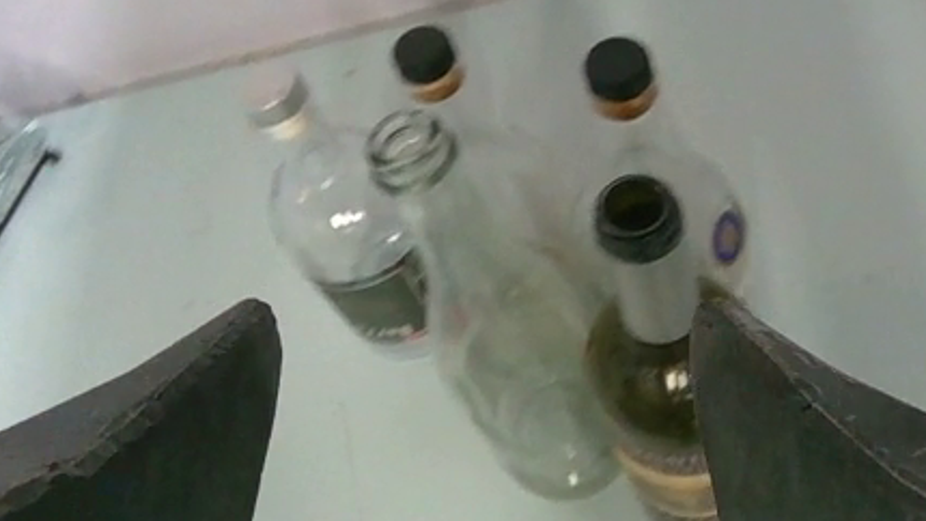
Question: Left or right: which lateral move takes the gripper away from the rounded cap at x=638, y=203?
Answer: left

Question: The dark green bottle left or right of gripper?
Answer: right

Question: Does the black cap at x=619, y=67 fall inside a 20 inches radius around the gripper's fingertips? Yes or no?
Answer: yes

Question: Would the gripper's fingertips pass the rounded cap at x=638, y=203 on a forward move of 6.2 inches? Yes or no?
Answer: yes

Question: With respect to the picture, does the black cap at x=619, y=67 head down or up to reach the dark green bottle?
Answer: down

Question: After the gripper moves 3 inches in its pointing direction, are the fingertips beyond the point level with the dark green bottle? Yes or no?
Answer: no

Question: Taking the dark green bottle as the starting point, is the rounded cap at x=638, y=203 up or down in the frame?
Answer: up

